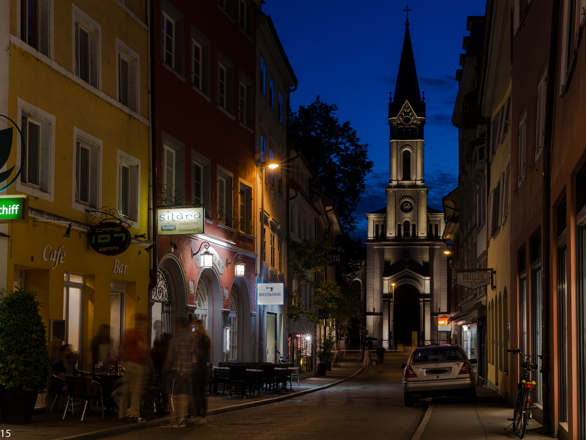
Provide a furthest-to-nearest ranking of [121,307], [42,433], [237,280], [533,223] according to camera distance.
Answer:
[237,280], [121,307], [533,223], [42,433]

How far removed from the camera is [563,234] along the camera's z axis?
440 inches

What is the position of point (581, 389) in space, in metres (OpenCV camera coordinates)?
(3.66, 2.14, 10.05)

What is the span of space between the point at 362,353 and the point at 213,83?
30.1 m

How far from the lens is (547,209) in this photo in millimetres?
12161

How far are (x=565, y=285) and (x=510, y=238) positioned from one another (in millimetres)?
7173

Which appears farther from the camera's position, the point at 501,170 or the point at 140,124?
the point at 501,170

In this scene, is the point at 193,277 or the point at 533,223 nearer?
the point at 533,223

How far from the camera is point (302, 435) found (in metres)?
13.0

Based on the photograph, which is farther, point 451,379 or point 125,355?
point 451,379

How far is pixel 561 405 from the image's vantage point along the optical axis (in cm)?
1198

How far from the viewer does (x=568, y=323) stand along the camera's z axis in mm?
10292

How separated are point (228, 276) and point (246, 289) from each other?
93.7 inches

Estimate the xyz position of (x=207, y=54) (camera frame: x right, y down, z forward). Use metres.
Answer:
(-2.63, -5.11, 24.44)

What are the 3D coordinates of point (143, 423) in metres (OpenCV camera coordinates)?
(-2.58, 3.51, 13.66)

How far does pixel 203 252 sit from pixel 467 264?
23.2 metres

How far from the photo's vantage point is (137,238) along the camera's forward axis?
743 inches

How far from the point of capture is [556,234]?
1191 cm

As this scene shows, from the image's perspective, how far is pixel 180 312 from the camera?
21.8 m

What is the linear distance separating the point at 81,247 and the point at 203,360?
4136 millimetres

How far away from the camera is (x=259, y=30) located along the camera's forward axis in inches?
1177

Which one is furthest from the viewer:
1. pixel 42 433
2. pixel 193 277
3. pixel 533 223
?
pixel 193 277

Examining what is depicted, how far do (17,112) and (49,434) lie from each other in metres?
5.84
